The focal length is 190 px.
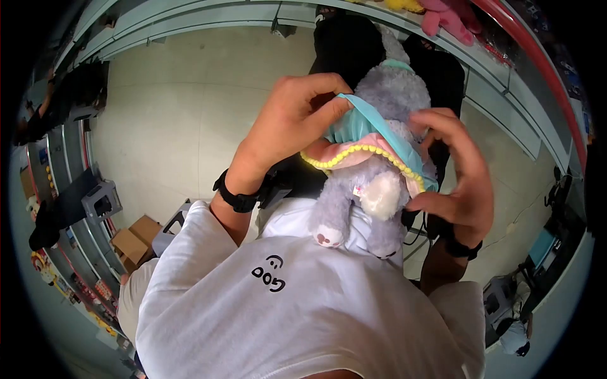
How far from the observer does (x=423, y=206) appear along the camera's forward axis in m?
0.149

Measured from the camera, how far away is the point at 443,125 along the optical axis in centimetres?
12.9

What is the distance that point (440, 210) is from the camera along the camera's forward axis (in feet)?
0.480

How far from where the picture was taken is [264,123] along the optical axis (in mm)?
182

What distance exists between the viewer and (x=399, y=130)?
0.770 feet

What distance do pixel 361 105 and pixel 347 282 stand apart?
210 mm

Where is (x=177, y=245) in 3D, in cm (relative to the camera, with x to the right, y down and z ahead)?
(-15.7, 7.1, 19.7)

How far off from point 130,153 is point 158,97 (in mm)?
546

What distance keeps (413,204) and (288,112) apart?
0.139m

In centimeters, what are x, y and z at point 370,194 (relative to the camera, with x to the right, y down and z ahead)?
(7.7, 0.6, 21.6)

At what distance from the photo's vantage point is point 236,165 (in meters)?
0.217

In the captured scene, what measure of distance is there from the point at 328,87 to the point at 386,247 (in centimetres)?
25.0

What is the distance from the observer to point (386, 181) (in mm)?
212

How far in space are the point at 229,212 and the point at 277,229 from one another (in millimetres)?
108

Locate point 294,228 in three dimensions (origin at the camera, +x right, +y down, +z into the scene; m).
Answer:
(-0.017, 0.069, 0.336)

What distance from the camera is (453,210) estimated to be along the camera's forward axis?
143 mm

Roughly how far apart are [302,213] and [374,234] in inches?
5.03

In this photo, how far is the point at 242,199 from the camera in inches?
9.65
